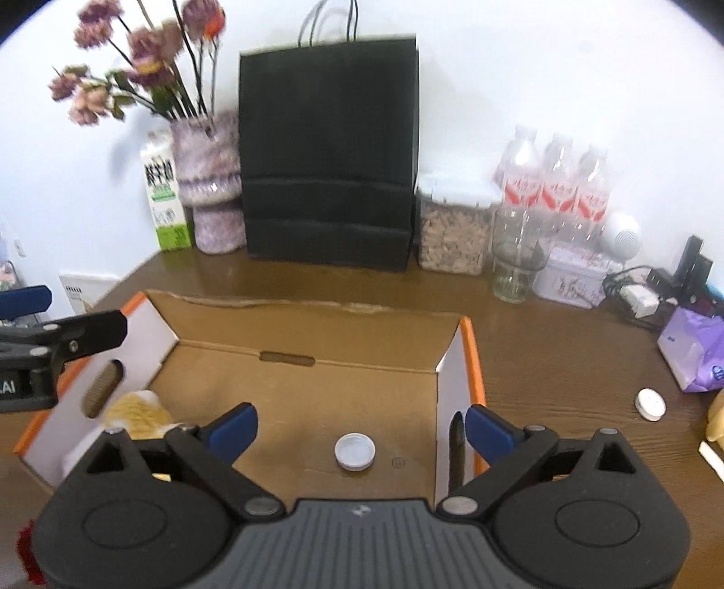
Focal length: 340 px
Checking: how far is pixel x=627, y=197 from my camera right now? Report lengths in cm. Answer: About 40.9 cm
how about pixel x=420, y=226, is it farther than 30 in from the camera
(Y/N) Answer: N
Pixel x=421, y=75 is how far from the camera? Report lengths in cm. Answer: About 39.2 cm
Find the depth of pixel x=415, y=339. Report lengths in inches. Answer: About 11.6 in
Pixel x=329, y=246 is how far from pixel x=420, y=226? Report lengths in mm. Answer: About 132 mm
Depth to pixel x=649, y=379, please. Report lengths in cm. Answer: About 29.5 cm
